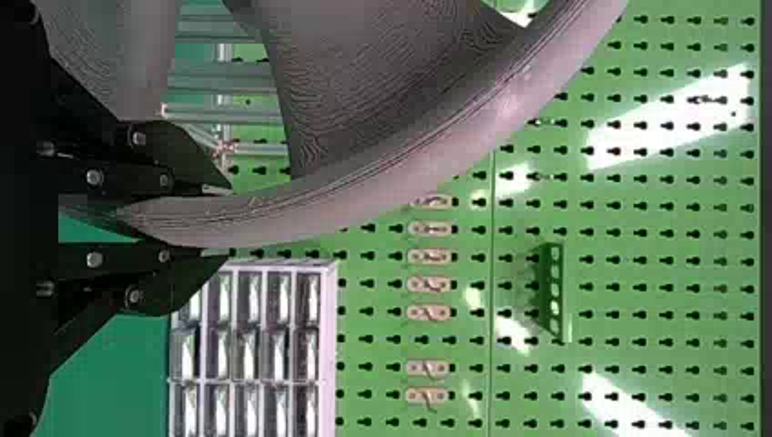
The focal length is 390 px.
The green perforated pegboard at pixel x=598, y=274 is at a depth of 71.2cm.
